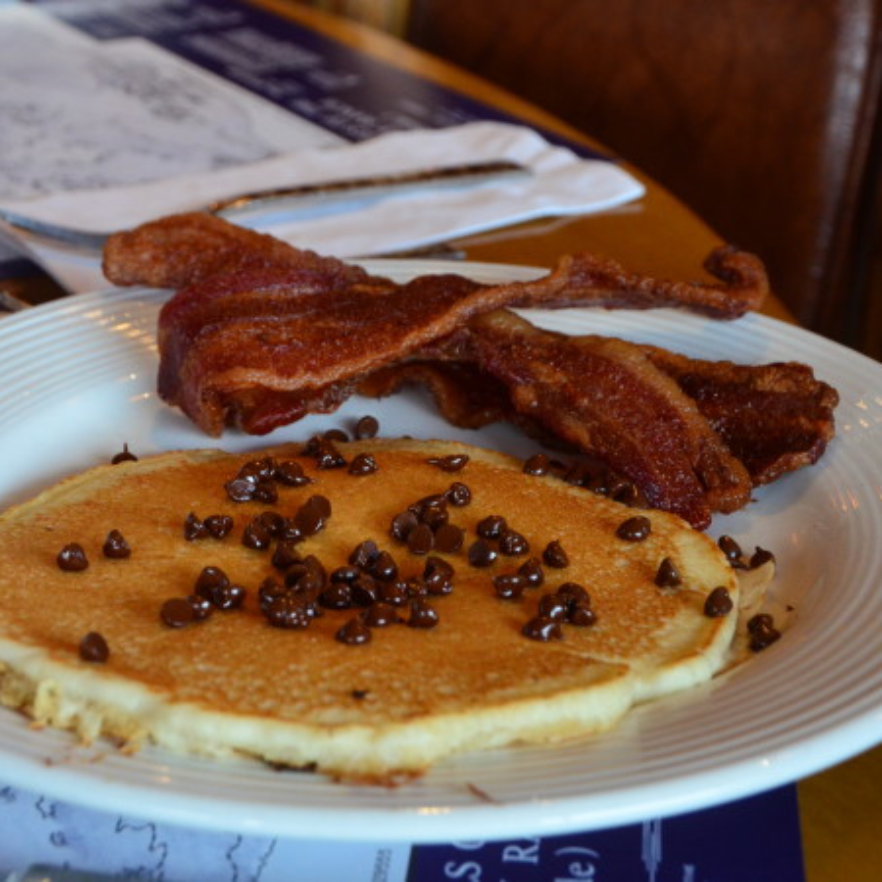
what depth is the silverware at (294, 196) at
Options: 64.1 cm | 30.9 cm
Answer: 64.1 cm
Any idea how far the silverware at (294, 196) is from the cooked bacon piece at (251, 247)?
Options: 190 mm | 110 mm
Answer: 110 mm
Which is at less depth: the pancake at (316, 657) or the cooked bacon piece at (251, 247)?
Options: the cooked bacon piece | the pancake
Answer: the pancake
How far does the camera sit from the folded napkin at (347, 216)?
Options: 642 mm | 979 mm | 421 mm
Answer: 642 mm
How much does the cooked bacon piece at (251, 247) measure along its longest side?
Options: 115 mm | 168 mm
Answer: 168 mm
